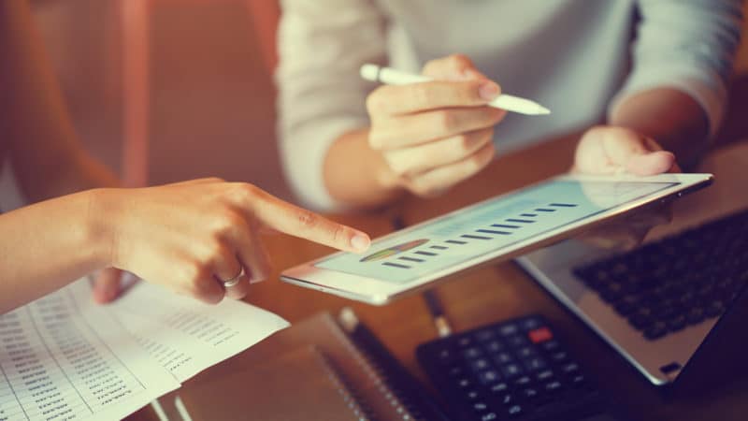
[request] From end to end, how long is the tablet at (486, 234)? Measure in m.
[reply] Maybe 0.270 m.
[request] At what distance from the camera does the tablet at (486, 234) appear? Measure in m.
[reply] Somewhere near 0.608 m.
